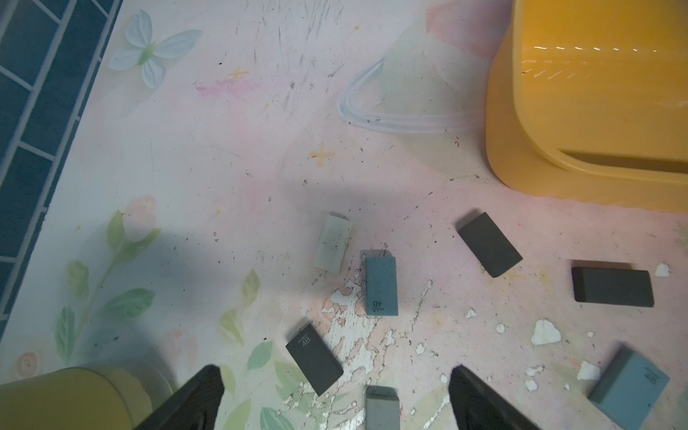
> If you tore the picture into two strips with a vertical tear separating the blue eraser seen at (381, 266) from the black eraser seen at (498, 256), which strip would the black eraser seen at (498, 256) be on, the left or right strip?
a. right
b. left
a
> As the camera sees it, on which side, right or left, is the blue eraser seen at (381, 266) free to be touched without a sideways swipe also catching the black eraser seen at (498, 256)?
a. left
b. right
a
